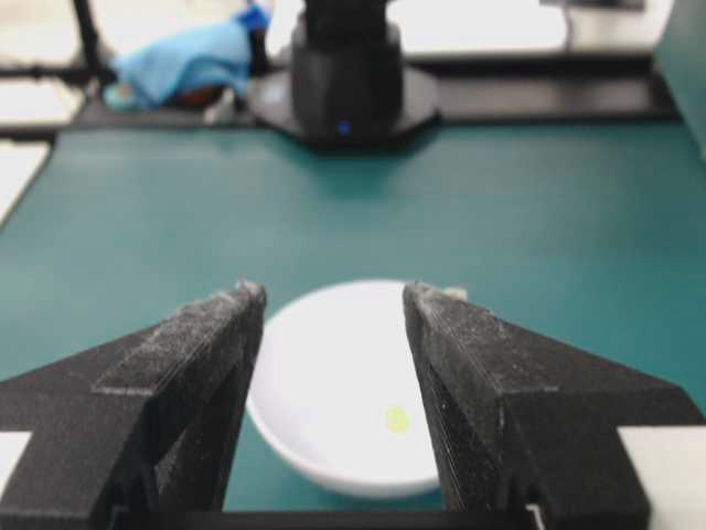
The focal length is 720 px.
Give me the depth of the surface at x=568, y=468. [mm]
Answer: 76 mm.
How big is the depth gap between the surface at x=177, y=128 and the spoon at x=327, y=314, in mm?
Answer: Spoon not found.
